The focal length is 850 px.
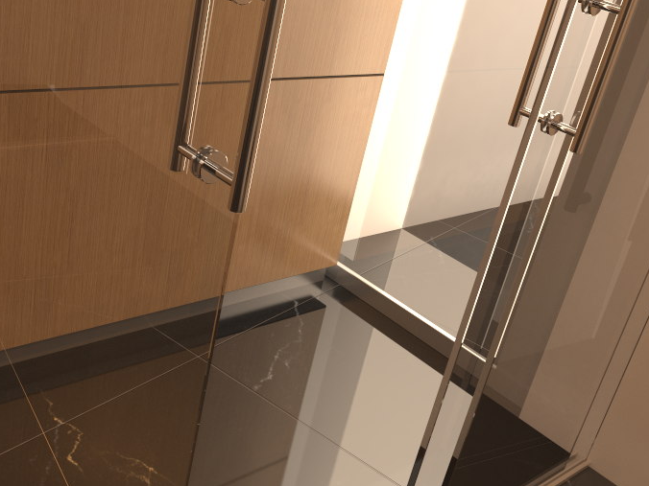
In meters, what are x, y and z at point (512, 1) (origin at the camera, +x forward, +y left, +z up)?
(2.88, -0.62, 0.81)

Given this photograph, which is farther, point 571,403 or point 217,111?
point 571,403

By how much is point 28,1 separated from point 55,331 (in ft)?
1.41

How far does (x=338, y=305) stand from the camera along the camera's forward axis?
3498 mm

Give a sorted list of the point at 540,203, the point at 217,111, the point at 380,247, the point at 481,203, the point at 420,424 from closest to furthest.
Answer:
the point at 217,111 → the point at 540,203 → the point at 420,424 → the point at 481,203 → the point at 380,247

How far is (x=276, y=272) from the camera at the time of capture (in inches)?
131

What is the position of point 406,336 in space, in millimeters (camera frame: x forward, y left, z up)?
(3389, -322, -371)

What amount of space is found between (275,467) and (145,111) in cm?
171

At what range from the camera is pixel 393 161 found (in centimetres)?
336

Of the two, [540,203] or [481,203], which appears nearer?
[540,203]

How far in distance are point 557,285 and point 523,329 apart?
0.44 ft

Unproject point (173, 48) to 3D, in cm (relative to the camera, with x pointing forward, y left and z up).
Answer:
(102, 18, 24)

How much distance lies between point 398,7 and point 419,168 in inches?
23.7

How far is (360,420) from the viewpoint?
283 cm

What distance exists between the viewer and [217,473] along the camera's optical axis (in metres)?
2.44

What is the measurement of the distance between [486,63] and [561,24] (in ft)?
4.52

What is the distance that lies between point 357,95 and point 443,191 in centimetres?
48

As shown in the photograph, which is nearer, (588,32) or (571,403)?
(588,32)

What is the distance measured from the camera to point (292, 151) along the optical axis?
3080 millimetres

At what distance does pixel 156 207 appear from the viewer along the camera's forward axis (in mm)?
1111

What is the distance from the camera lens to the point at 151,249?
1139 mm

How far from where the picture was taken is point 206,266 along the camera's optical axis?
123 centimetres

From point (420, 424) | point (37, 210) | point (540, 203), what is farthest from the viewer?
point (420, 424)
